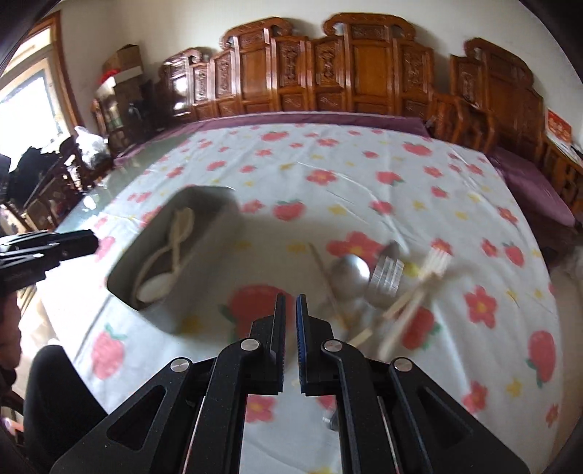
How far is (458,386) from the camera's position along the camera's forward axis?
5.49 inches

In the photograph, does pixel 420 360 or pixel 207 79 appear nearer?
pixel 420 360

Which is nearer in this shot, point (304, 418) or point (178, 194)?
point (304, 418)

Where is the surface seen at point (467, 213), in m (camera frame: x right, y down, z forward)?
(0.302, -0.055, 0.291)

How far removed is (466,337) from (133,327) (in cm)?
40.1

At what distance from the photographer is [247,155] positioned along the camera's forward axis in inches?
20.06

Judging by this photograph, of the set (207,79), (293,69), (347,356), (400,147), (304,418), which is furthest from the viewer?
(207,79)

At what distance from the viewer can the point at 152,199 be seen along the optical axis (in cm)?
44.0

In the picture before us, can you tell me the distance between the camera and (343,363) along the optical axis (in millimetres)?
69

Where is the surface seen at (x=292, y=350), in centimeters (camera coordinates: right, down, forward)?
(0.2, 10.0, 20.0)

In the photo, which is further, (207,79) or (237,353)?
(207,79)

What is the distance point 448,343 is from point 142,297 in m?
0.357

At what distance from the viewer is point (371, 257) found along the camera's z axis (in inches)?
10.35

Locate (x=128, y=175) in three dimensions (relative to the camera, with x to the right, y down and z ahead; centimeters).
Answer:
(-57.0, -25.0, 61.1)

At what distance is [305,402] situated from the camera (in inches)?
6.45

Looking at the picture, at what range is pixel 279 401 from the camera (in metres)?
0.167

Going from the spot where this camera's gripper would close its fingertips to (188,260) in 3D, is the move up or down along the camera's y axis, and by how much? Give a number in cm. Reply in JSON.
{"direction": "up", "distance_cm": 2.1}

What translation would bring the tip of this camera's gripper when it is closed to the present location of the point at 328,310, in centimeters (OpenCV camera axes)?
(3.9, 3.0, 9.6)

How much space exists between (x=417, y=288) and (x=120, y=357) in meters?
0.372

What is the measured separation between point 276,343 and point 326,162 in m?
0.417

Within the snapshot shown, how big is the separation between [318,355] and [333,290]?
6.40 inches

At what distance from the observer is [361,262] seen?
23.7 cm

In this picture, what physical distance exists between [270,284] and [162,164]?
1.931 ft

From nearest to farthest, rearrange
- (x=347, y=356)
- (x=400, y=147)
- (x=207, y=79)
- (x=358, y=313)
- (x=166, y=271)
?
(x=347, y=356) < (x=358, y=313) < (x=166, y=271) < (x=400, y=147) < (x=207, y=79)

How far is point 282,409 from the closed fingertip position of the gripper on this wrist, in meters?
0.113

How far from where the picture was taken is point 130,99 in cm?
124.8

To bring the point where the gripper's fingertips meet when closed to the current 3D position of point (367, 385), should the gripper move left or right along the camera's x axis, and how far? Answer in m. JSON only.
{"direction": "right", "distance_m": 0.023}
